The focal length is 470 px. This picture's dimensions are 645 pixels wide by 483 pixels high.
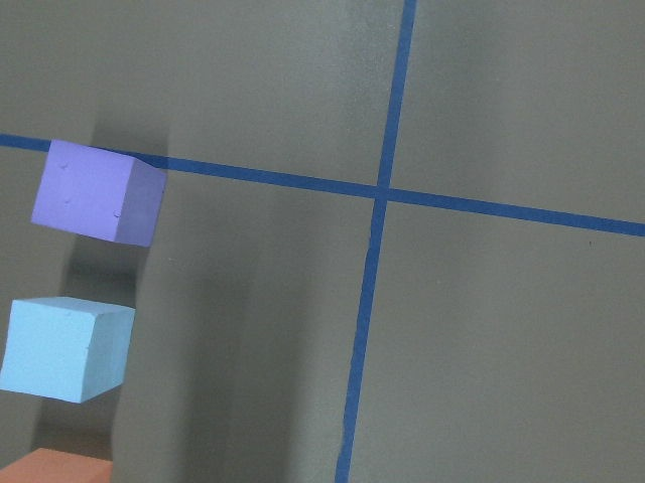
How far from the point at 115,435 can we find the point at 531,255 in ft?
1.164

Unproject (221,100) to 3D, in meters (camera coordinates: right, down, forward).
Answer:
(-0.083, -0.115, 0.381)

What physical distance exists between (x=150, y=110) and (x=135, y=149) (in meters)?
0.035

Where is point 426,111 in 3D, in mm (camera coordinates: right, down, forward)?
(83, -103, 372)

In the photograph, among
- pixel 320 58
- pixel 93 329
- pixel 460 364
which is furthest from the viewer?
pixel 320 58

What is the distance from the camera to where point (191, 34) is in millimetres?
386

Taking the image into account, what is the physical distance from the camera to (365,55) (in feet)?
1.241

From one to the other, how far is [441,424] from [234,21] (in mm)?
363

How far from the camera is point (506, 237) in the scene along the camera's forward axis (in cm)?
36.2

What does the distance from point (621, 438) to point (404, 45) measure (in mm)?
347

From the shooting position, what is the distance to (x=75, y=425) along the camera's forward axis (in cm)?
36.7

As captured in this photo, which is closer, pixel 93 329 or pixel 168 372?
pixel 93 329

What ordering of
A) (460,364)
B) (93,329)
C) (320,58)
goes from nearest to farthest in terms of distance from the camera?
(93,329) → (460,364) → (320,58)

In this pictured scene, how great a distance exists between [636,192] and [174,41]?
39.0cm

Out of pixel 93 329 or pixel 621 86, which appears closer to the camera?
pixel 93 329

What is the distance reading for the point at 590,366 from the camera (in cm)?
35.3

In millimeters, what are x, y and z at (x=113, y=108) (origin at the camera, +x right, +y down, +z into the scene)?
(-173, -109, 385)

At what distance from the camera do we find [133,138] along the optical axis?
0.382m

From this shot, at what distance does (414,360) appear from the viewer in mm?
359

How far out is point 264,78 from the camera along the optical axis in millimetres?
381

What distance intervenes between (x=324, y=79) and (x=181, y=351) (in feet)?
0.807

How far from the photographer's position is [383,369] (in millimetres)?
359
